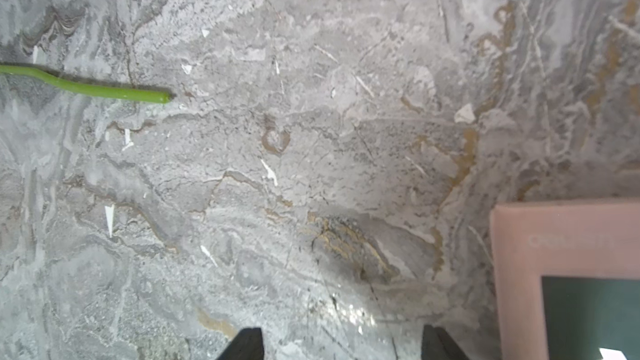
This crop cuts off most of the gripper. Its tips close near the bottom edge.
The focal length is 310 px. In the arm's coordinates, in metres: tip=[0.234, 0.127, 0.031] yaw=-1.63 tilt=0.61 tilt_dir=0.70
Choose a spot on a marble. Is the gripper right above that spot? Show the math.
Marble: pixel (303, 192)
Where the gripper would land: (375, 308)
Error right in the image ≈ -0.031 m
Error up in the image ≈ 0.041 m
Image right, in the arm's axes = (cos(yaw), sin(yaw)) = (cos(-1.63), sin(-1.63)) = (-0.059, -0.998)
Image up, in the arm's axes = (-sin(yaw), cos(yaw)) = (0.998, -0.059)
Move = error right * image right + error up * image up = -0.031 * (-0.059, -0.998) + 0.041 * (0.998, -0.059) = (0.043, 0.029) m
Goal = tip + move = (0.234, 0.127) + (0.043, 0.029) = (0.277, 0.156) m
Distance to move = sqrt(0.043^2 + 0.029^2) = 0.052 m
Lined up (within 0.02 m)? 0.052 >= 0.02, so no
